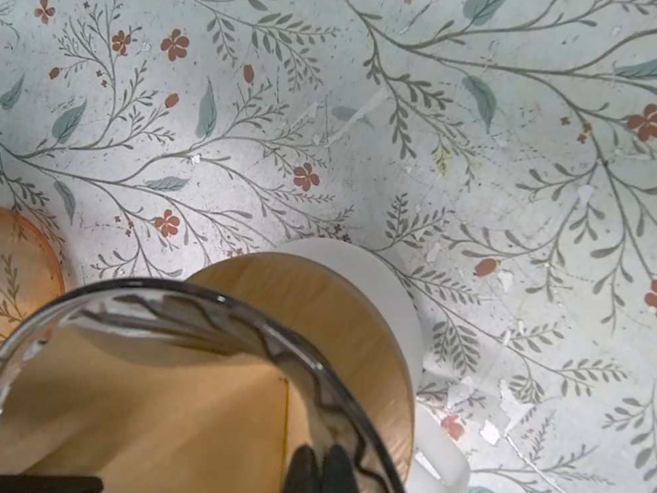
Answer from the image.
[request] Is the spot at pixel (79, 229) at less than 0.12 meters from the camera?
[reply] no
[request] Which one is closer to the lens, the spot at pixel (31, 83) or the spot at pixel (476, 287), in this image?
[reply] the spot at pixel (476, 287)
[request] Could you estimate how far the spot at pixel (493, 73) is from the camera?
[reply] 0.214 meters
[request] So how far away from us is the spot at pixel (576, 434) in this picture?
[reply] 0.225 meters
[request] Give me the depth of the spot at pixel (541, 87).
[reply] 0.210 meters
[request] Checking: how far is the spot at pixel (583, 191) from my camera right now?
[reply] 0.212 meters
